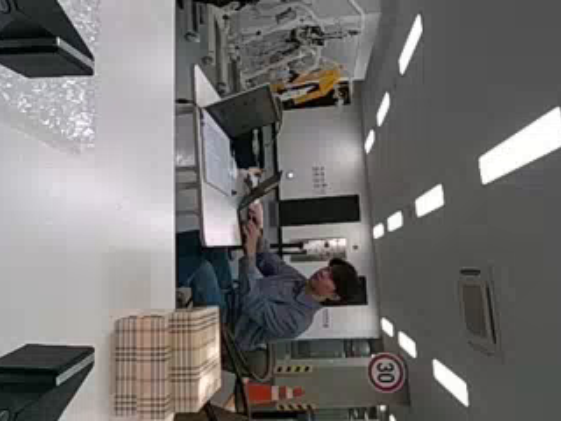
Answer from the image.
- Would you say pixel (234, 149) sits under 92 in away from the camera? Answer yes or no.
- Yes
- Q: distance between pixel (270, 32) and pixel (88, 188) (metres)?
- 5.103 m
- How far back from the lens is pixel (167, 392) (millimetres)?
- 393 mm
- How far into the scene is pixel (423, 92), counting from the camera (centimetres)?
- 497.2 cm
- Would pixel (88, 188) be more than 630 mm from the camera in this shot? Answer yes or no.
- No
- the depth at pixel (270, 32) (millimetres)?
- 4943 mm
